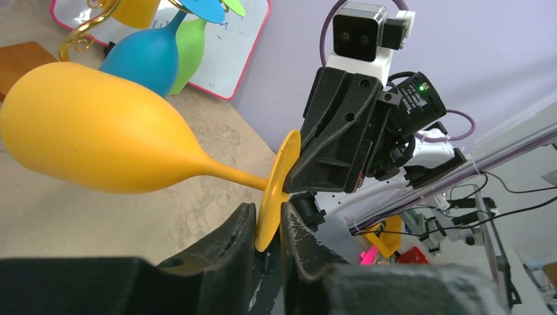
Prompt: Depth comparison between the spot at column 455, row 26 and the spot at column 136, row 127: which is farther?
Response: The spot at column 455, row 26.

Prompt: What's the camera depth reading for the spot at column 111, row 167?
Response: About 0.16 m.

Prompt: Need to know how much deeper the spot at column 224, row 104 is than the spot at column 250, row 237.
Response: About 0.72 m.

